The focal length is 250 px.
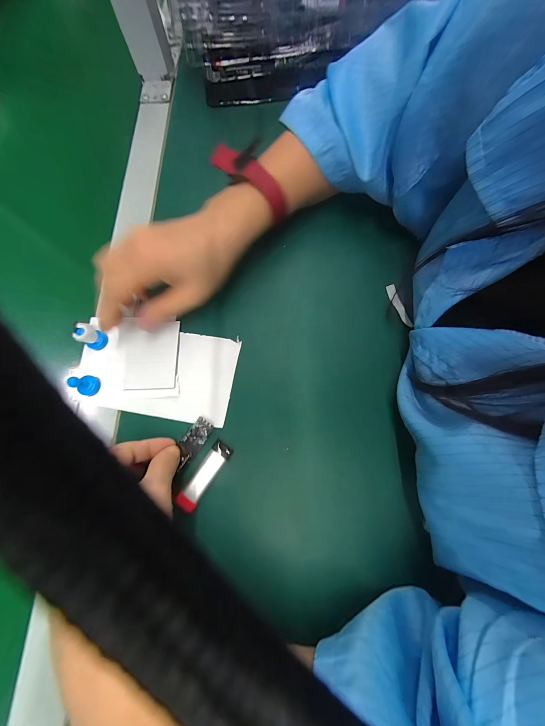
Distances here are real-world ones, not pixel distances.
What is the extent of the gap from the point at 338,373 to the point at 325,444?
0.080m

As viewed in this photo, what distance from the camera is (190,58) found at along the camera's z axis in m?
0.303

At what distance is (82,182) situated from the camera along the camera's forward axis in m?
0.783

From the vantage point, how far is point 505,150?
0.135 m

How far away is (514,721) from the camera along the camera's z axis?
0.096 meters

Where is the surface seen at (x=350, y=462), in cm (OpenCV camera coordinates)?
(7.9, 10.1, 25.7)

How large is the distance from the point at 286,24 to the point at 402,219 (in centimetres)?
27.3

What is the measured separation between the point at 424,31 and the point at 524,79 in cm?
9.5

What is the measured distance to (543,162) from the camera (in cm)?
12.8

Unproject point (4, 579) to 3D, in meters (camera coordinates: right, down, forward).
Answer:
(-0.431, 0.348, 0.405)

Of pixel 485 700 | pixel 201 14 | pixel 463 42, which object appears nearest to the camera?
pixel 485 700

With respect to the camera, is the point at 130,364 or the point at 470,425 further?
the point at 130,364

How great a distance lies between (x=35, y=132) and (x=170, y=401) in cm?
92.7

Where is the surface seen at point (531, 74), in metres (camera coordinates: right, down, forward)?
(0.127, -0.142, 0.123)

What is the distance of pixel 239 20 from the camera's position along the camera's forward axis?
0.913ft

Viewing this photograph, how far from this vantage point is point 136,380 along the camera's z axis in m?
0.228

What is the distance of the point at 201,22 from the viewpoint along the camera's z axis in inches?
10.99

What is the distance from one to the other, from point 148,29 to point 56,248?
56.0 cm

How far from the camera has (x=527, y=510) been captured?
0.113m

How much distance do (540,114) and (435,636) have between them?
0.260 m

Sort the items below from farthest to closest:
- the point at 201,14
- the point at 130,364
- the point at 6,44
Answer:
the point at 6,44 → the point at 201,14 → the point at 130,364

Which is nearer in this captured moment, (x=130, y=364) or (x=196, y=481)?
(x=196, y=481)

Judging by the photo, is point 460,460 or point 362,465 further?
point 362,465
